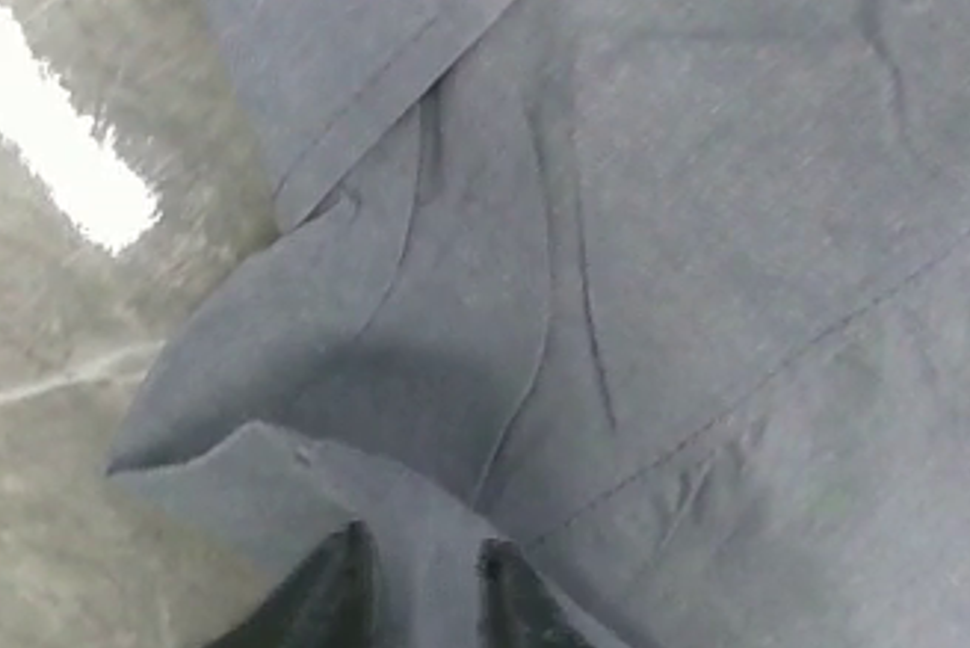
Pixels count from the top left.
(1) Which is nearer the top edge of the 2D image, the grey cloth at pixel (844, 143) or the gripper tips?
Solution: The grey cloth at pixel (844, 143).
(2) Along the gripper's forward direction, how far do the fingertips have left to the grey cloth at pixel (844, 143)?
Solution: 8 centimetres.
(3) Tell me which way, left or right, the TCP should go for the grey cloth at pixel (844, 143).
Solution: Right.
